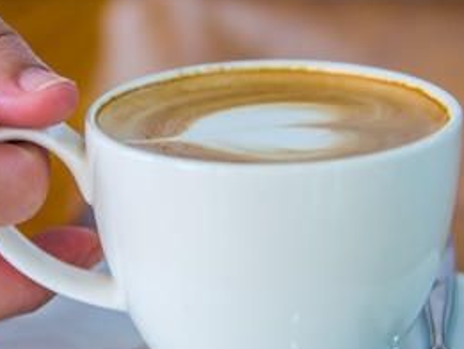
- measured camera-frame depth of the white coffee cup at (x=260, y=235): 43.7 cm
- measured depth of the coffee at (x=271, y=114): 48.9 cm
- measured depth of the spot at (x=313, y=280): 44.3 cm
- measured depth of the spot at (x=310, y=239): 43.7 cm
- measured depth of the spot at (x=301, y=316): 44.8 cm
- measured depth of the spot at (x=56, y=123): 48.1 cm
